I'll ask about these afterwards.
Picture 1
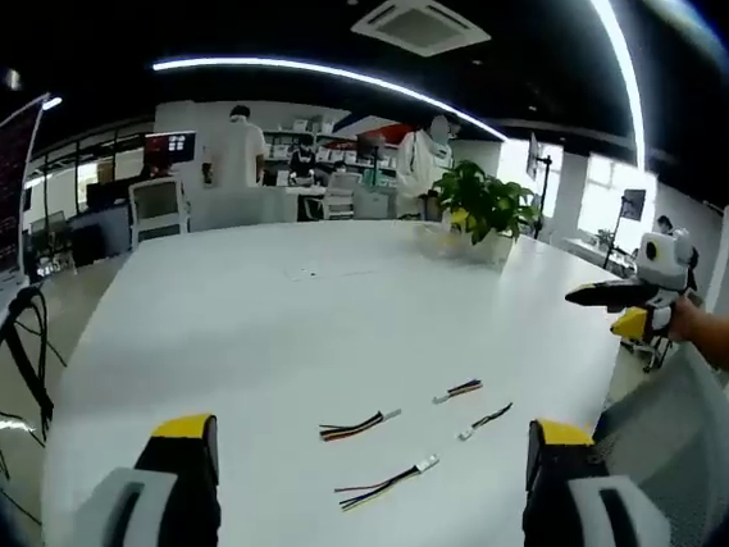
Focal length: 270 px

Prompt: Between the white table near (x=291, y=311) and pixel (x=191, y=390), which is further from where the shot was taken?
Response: The white table near (x=291, y=311)

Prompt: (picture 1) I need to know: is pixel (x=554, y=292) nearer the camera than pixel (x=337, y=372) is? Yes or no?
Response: No

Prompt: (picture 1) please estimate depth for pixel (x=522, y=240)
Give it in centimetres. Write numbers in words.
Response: One hundred forty-seven centimetres

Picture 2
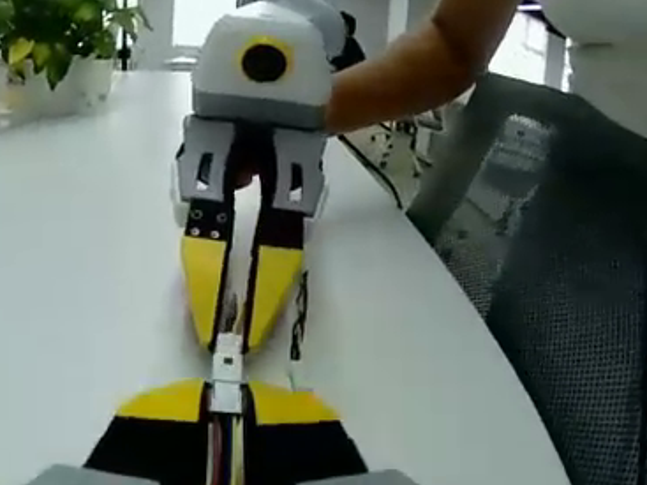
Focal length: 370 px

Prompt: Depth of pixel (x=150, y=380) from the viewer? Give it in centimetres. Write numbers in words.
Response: Fifteen centimetres

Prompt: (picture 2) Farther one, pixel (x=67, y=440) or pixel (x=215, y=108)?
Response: Pixel (x=215, y=108)

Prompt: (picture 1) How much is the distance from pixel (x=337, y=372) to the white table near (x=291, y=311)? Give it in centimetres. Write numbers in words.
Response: Sixteen centimetres

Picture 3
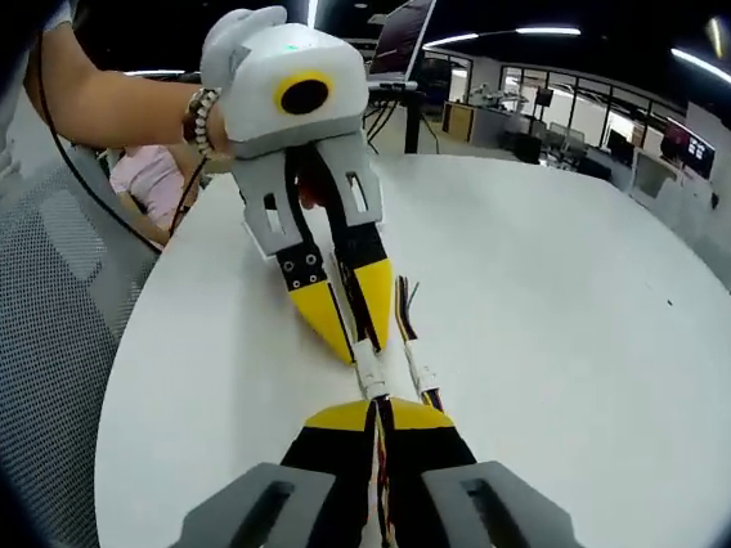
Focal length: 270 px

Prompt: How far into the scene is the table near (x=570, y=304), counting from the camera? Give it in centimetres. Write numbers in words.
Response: Nineteen centimetres

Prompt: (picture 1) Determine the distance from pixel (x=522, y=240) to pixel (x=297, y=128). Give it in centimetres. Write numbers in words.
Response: Five hundred sixteen centimetres

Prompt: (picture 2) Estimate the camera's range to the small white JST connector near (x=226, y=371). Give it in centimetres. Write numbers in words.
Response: Twelve centimetres

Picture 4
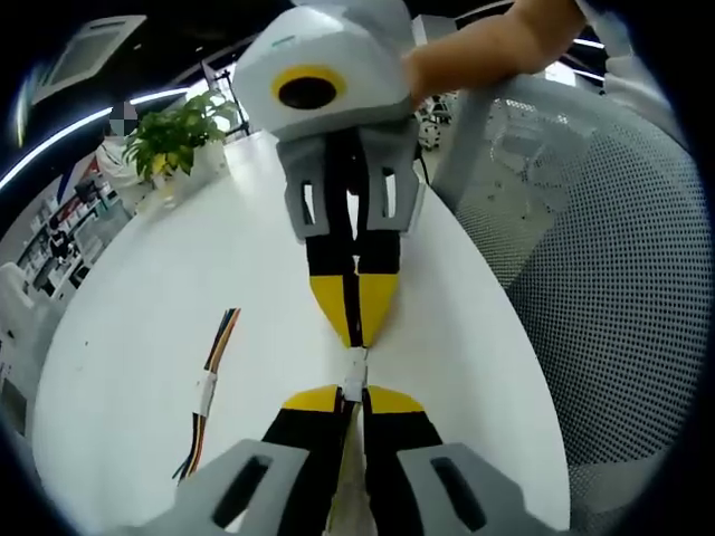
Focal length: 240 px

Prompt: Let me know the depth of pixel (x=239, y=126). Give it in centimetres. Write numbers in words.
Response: One hundred sixty-two centimetres

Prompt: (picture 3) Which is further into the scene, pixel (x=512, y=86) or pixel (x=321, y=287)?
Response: Pixel (x=512, y=86)

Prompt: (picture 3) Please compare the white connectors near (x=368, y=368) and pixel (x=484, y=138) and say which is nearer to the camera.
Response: The white connectors near (x=368, y=368)

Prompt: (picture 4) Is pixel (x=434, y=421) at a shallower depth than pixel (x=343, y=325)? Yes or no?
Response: Yes

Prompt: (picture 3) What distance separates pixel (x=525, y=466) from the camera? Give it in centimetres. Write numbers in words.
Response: Ten centimetres

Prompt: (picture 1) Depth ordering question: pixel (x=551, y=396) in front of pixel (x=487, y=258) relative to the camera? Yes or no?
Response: Yes

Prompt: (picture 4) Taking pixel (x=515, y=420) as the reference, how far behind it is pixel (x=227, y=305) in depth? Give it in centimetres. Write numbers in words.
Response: Ten centimetres

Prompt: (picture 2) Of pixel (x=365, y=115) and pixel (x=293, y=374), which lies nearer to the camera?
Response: Pixel (x=293, y=374)

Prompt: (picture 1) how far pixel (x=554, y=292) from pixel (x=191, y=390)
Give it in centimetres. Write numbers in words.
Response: Eighty-seven centimetres

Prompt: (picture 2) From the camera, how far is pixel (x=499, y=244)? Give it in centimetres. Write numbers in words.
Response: Twenty-eight centimetres

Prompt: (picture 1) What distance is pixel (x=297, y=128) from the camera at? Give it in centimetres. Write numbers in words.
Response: Five hundred four centimetres

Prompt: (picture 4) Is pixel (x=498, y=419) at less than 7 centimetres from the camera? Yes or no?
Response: No

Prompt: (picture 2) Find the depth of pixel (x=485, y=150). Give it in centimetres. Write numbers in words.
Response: Thirty-two centimetres

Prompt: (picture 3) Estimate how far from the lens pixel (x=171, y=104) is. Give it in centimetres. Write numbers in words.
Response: Fifteen centimetres

